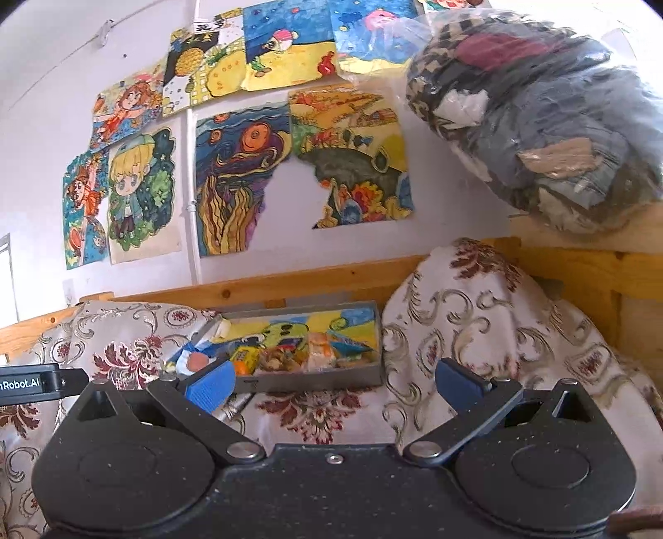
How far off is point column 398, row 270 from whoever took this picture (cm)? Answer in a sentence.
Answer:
Point column 398, row 270 is at a depth of 64.6 centimeters.
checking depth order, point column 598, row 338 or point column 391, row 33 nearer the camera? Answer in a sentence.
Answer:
Looking at point column 598, row 338 and point column 391, row 33, what sits nearer the lens is point column 598, row 338.
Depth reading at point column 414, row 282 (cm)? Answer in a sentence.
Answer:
As far as I can tell, point column 414, row 282 is 54.6 centimeters from the camera.
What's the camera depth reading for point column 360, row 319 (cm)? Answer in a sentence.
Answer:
Point column 360, row 319 appears at a camera distance of 61.5 centimeters.
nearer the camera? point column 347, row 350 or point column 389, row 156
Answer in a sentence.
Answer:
Of point column 347, row 350 and point column 389, row 156, the shallower in depth is point column 347, row 350.
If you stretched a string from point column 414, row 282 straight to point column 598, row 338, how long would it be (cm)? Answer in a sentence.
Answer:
The Euclidean distance from point column 414, row 282 to point column 598, row 338 measures 33.7 centimeters.
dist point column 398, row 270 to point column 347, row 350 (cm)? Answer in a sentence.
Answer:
The segment joining point column 398, row 270 and point column 347, row 350 has a length of 27.0 centimeters.
